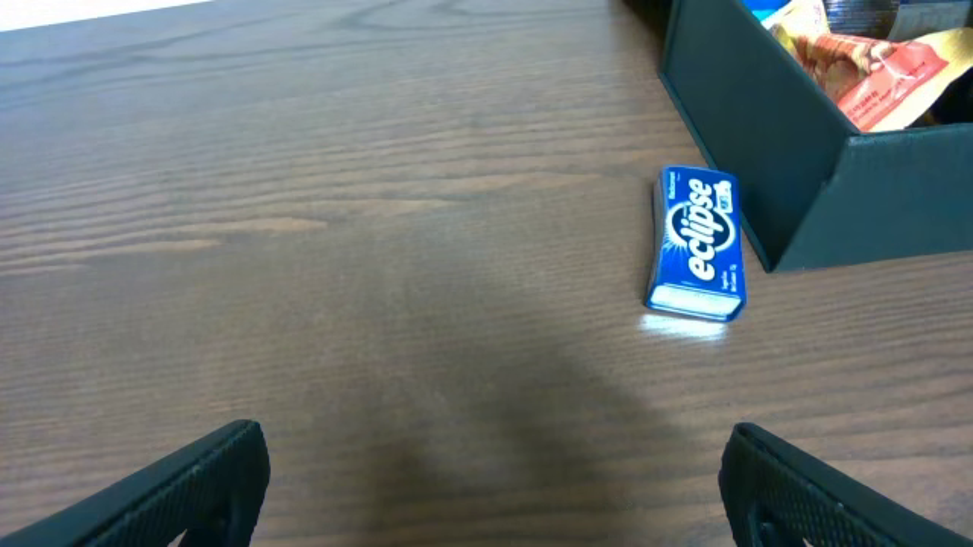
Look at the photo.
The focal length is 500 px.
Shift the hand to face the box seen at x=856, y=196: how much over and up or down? Adjust 14.8 cm right and 1.4 cm up.
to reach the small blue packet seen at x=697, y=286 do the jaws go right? Yes.
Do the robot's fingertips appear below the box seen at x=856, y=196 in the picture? Yes.
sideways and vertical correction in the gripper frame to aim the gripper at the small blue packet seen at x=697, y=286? It's 8.8 cm right and 2.5 cm down in the gripper's frame.
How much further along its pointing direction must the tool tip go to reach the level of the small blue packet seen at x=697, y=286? 11.6 cm in the pointing direction.
